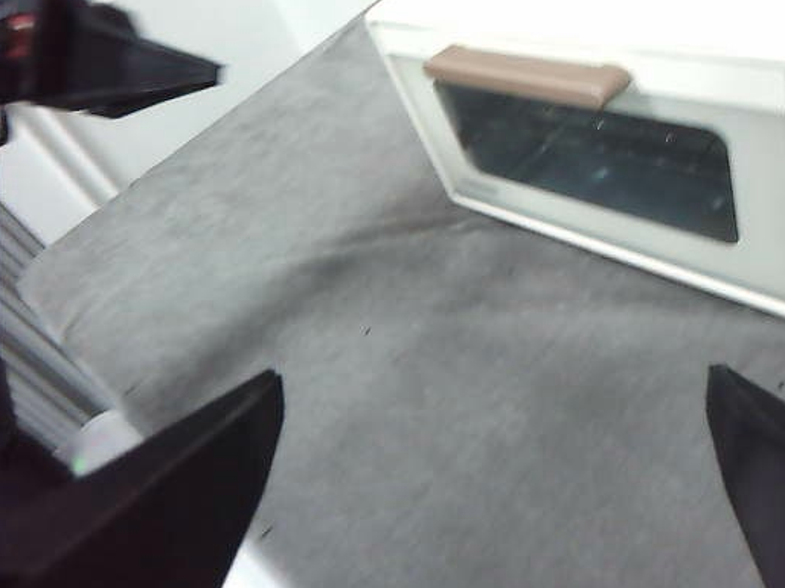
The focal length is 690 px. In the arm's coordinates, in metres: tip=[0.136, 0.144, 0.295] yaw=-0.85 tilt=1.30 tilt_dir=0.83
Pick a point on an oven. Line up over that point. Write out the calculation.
Oven: pixel (711, 44)
Spot straight below the gripper: below the image
Offset right in the image ≈ 0.082 m
Offset up in the image ≈ 0.222 m
Image right, in the arm's axes = (cos(yaw), sin(yaw)) = (cos(-0.85), sin(-0.85)) = (0.660, -0.751)
Image up, in the arm's axes = (-sin(yaw), cos(yaw)) = (0.751, 0.660)
Move = offset right × image right + offset up × image up = 0.082 × (0.660, -0.751) + 0.222 × (0.751, 0.660) = (0.221, 0.085) m
Goal = tip + move = (0.136, 0.144) + (0.221, 0.085) = (0.357, 0.229) m
Distance to move = √(0.221² + 0.085²) = 0.237 m
Lined up already (within 0.02 m)? 0.237 ≥ 0.02, so no
